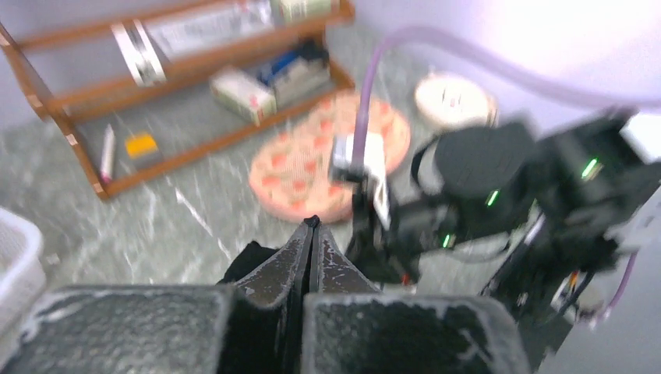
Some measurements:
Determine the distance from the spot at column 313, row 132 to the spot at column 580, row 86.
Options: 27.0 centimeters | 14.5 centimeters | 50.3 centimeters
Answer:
50.3 centimeters
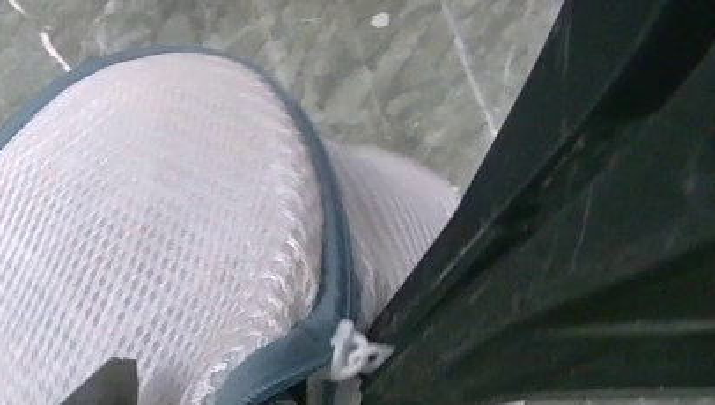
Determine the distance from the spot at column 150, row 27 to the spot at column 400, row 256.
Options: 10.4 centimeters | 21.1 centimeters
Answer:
21.1 centimeters
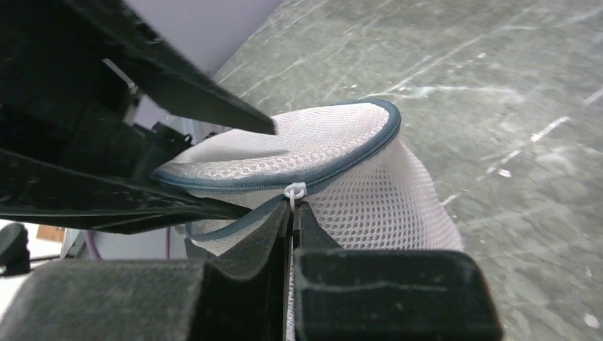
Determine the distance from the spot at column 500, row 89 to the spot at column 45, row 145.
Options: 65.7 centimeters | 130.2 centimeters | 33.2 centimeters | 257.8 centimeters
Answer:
33.2 centimeters
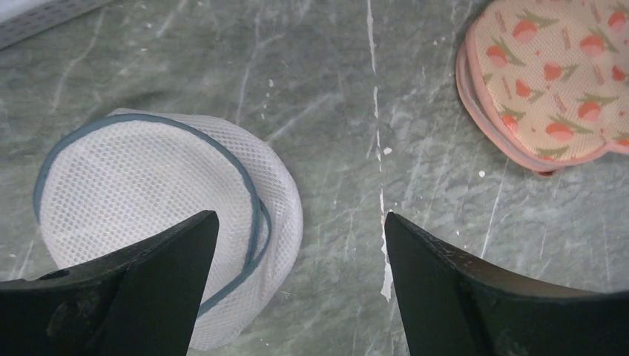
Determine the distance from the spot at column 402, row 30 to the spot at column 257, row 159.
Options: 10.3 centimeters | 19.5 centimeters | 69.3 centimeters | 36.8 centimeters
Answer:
19.5 centimeters
